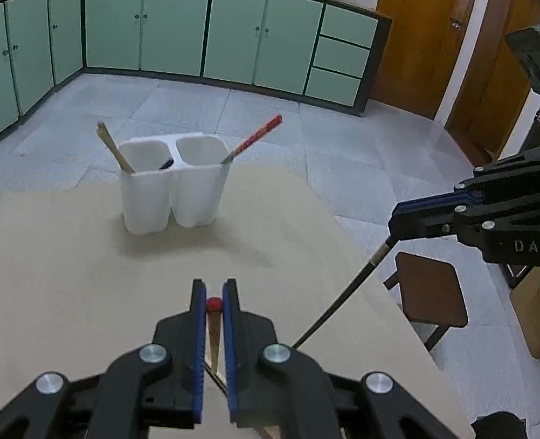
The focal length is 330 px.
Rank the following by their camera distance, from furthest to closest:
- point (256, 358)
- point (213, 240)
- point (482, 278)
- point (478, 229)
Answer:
point (482, 278)
point (213, 240)
point (478, 229)
point (256, 358)

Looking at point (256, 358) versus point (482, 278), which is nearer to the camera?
point (256, 358)

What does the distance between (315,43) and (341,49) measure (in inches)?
7.27

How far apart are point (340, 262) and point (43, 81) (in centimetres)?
203.0

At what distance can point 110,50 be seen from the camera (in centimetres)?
198.9

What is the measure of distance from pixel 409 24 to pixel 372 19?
76.4cm

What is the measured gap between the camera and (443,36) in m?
2.320

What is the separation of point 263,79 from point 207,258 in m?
2.001

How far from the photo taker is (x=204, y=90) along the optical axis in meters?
2.132

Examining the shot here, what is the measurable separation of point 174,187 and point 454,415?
1.663ft

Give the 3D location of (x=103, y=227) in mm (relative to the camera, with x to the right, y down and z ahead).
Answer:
(-244, 14, 447)

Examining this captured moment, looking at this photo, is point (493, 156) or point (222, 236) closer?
point (222, 236)

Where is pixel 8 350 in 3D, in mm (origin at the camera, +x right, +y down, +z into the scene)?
(-295, 159, 273)

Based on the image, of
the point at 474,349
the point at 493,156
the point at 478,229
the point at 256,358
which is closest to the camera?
the point at 256,358

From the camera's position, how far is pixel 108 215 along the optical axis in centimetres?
46.6

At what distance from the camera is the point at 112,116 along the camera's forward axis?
1660 mm

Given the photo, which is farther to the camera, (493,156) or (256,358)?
(493,156)

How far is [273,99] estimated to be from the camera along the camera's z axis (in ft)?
7.284

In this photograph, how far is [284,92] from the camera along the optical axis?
7.341 ft

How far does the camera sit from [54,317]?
0.326 meters

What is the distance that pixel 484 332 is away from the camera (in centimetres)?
113.9

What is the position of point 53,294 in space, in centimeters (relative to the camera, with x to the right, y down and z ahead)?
(-26.9, 9.9, 34.7)

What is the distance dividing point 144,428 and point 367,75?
2.422 m
